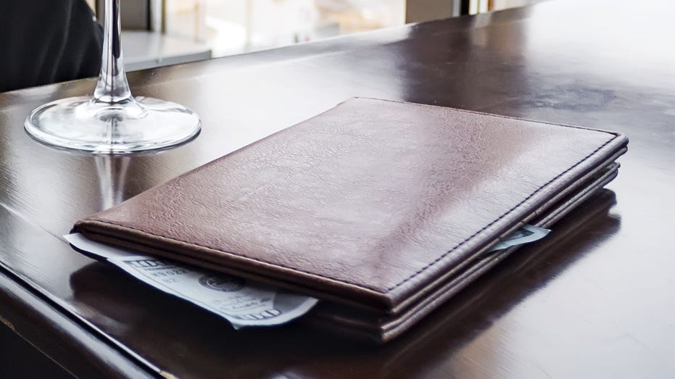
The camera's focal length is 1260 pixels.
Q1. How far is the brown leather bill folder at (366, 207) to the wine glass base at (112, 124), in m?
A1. Approximately 0.181 m

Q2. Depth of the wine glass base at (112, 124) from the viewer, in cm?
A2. Approximately 56.2 cm

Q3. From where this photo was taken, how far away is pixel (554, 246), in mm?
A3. Approximately 448 mm

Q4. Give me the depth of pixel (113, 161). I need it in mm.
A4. Approximately 529 mm

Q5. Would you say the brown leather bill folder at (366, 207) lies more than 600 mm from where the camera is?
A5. No

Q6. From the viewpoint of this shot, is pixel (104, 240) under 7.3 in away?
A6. No

